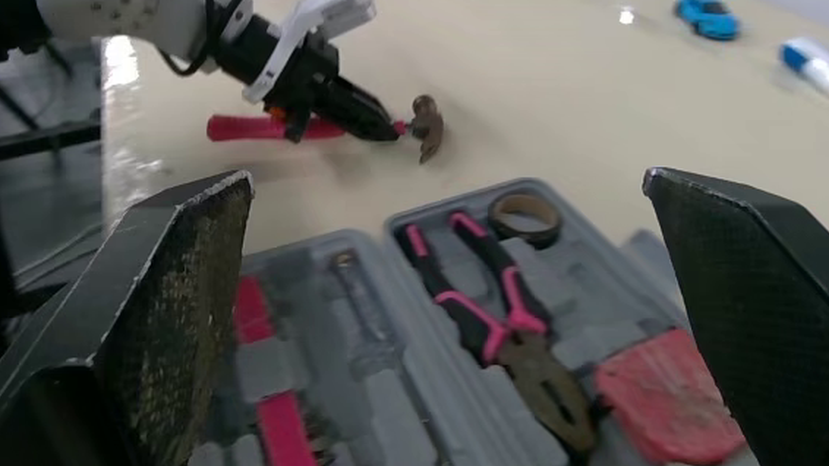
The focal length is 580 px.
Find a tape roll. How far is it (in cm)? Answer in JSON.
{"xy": [522, 216], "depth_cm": 36.3}
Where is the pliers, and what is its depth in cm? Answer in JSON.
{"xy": [513, 343], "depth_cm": 27.8}
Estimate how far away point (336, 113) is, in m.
0.410
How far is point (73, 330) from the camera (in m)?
0.057
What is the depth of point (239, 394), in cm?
25.7
